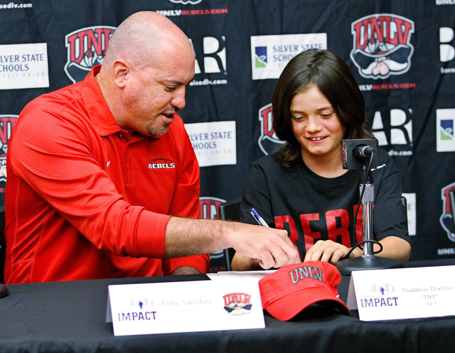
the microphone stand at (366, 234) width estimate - 0.1 meters
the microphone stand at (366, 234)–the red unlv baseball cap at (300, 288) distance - 0.3 meters
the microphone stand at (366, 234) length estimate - 0.2 meters
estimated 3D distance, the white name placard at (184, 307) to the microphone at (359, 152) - 0.5 meters
